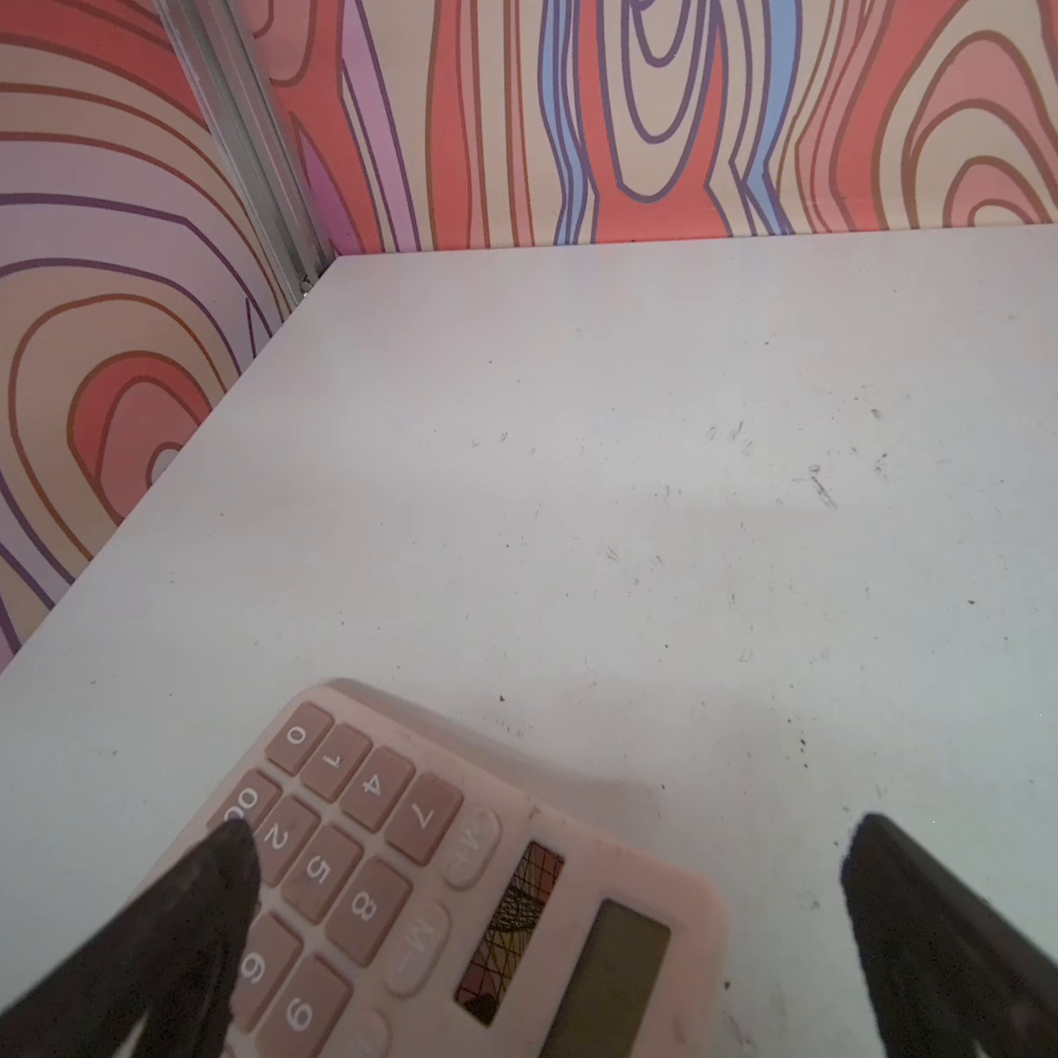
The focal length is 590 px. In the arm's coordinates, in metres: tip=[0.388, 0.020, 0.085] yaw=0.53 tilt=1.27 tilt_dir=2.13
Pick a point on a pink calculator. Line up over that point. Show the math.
Pink calculator: at (463, 927)
Spot straight below the gripper: (566, 936)
Gap right in the picture ≈ -0.024 m
Gap up in the picture ≈ 0.003 m
Picture right, in the arm's axes = (cos(yaw), sin(yaw)) = (cos(0.53), sin(0.53)) = (0.863, 0.506)
Picture up, in the arm's axes = (-sin(yaw), cos(yaw)) = (-0.506, 0.863)
Move = gap right × picture right + gap up × picture up = -0.024 × (0.863, 0.506) + 0.003 × (-0.506, 0.863) = (-0.022, -0.010) m
Target = tip + move = (0.388, 0.020) + (-0.022, -0.010) = (0.366, 0.010) m
Length of the move = √((-0.022)² + (-0.010)²) = 0.024 m
Lined up to begin with (within 0.02 m)? 0.024 ≥ 0.02, so no
